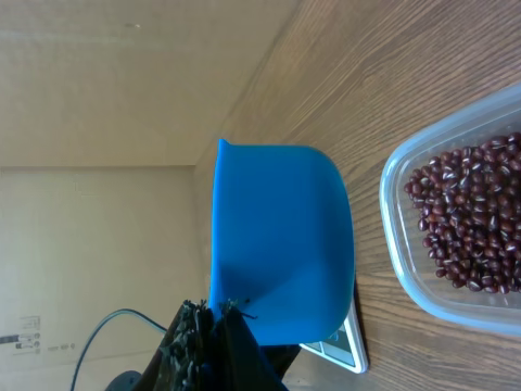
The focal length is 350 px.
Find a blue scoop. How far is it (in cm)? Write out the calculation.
Position in the image: (282, 231)
Edge pixels: (280, 344), (285, 145)
Apparent span = √((285 - 280)² + (344 - 145)²) = 199 px
Actual span ≈ 6.3 cm
Depth = focal length · actual span / apparent span = 350 · 6.3 / 199 = 11.1 cm
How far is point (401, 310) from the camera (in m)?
0.340
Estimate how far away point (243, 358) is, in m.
0.063
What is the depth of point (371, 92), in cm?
36.0
